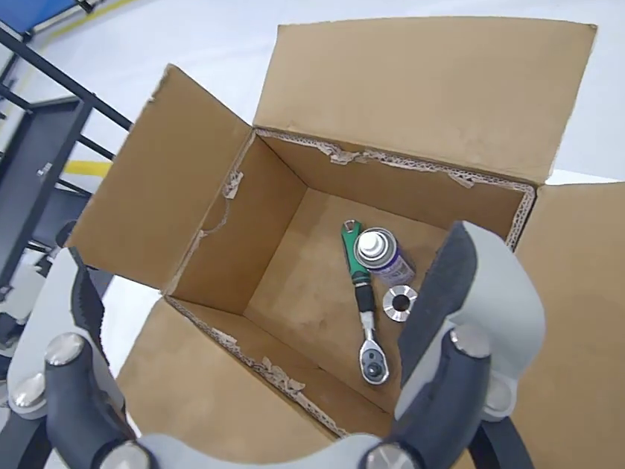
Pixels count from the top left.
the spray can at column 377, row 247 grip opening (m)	0.038
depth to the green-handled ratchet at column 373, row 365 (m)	0.399
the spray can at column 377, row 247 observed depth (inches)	14.0
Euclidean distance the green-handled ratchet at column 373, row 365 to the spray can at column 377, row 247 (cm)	14.2
